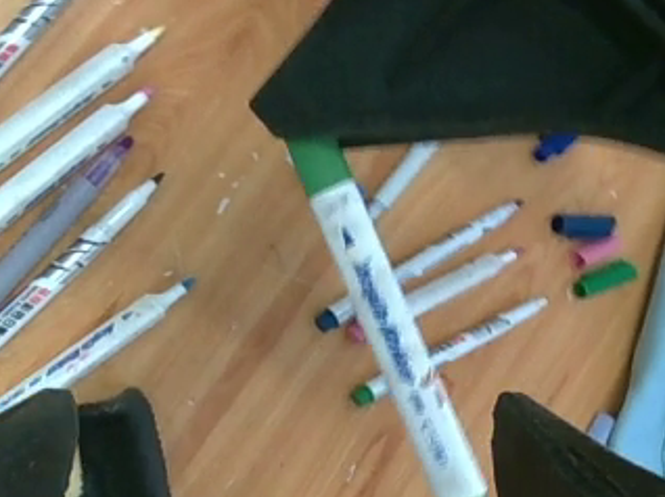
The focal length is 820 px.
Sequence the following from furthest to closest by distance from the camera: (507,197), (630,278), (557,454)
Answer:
1. (630,278)
2. (507,197)
3. (557,454)

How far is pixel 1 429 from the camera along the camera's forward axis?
117mm

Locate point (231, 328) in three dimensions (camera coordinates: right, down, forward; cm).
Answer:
(-4.6, 3.7, 36.6)

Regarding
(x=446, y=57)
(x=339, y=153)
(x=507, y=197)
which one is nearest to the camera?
(x=446, y=57)

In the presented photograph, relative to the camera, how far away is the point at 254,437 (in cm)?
37.7

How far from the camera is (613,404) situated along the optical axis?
499mm

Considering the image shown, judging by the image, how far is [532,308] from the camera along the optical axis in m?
0.45

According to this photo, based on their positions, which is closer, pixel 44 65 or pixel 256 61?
pixel 44 65

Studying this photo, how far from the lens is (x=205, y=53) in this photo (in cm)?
34.8

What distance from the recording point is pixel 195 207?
1.154ft

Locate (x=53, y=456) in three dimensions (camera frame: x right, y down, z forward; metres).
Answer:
(-0.046, 0.034, 0.131)

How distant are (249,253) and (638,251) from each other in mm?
256

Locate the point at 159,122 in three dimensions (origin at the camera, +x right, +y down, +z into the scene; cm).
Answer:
(-7.2, -5.2, 34.0)

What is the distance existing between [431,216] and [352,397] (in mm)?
100

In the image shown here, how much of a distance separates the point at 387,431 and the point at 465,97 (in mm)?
264

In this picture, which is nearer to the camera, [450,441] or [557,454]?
[557,454]

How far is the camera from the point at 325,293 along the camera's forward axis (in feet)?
1.27

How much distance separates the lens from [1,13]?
30.6 centimetres

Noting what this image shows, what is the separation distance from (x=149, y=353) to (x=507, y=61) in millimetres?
222

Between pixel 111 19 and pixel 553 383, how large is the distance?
310 millimetres

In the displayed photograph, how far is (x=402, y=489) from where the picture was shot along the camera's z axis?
425mm

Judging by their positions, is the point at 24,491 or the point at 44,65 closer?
the point at 24,491

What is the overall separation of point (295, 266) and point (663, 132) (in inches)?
9.16
